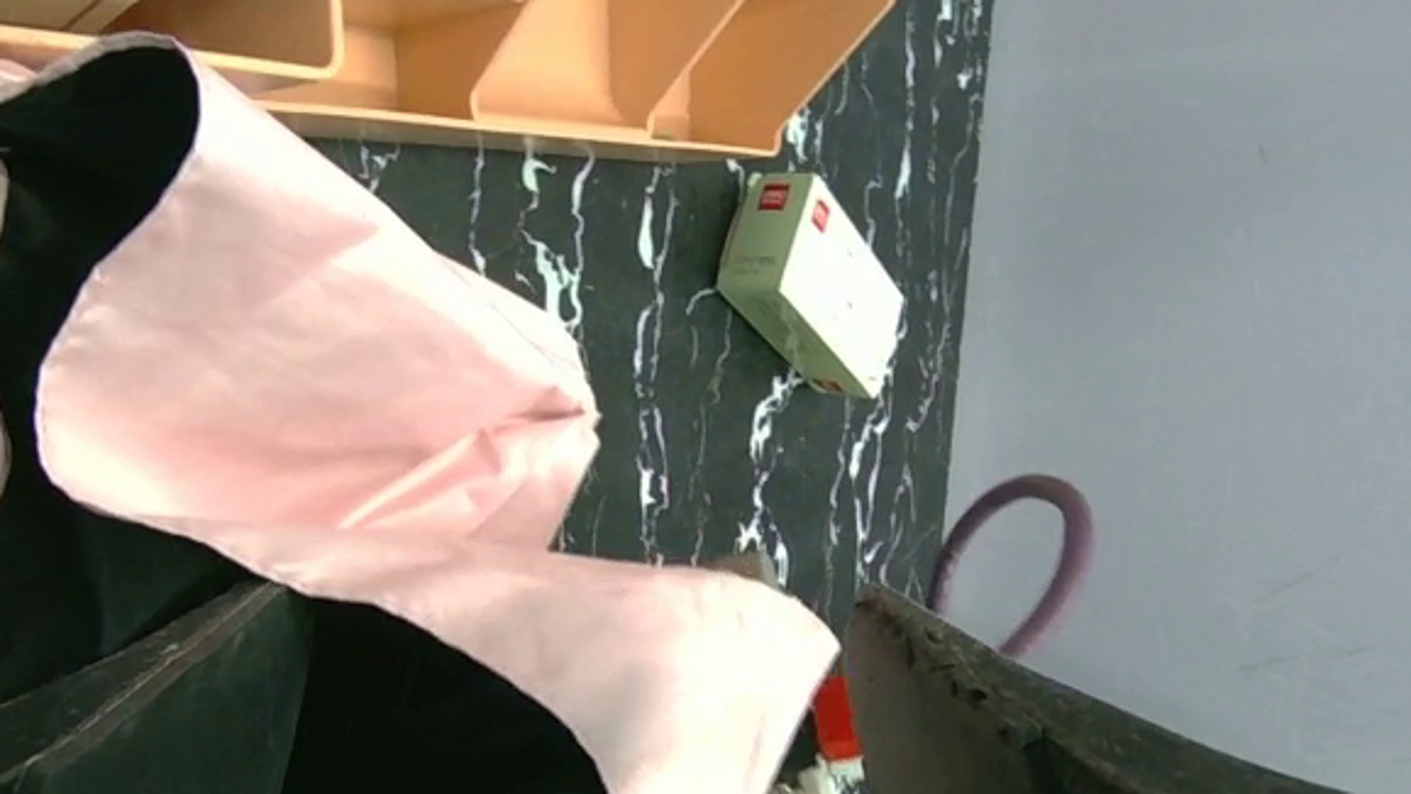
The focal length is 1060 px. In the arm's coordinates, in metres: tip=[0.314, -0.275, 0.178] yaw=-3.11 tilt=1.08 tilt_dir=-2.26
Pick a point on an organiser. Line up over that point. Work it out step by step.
Organiser: pixel (621, 15)
Spot straight below the gripper: (450, 572)
Offset right in the image ≈ 0.177 m
Offset up in the image ≈ 0.135 m
Image right, in the arm's axes = (cos(yaw), sin(yaw)) = (cos(-3.11), sin(-3.11)) = (-1.000, -0.032)
Image up, in the arm's axes = (-sin(yaw), cos(yaw)) = (0.032, -1.000)
Move = offset right × image right + offset up × image up = 0.177 × (-1.000, -0.032) + 0.135 × (0.032, -1.000) = (-0.173, -0.141) m
Target = tip + move = (0.314, -0.275) + (-0.173, -0.141) = (0.141, -0.416) m
Distance to move = √((-0.173)² + (-0.141)²) = 0.223 m
Lined up before moving (within 0.02 m)? 0.223 ≥ 0.02, so no
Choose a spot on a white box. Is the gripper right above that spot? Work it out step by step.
White box: pixel (806, 284)
Spot straight below the gripper: (450, 572)
Offset right in the image ≈ 0.304 m
Offset up in the image ≈ 0.051 m
Image right, in the arm's axes = (cos(yaw), sin(yaw)) = (cos(-3.11), sin(-3.11)) = (-1.000, -0.032)
Image up, in the arm's axes = (-sin(yaw), cos(yaw)) = (0.032, -1.000)
Move = offset right × image right + offset up × image up = 0.304 × (-1.000, -0.032) + 0.051 × (0.032, -1.000) = (-0.302, -0.061) m
Target = tip + move = (0.314, -0.275) + (-0.302, -0.061) = (0.012, -0.336) m
Distance to move = √((-0.302)² + (-0.061)²) = 0.308 m
Lined up (within 0.02 m)? 0.308 ≥ 0.02, so no
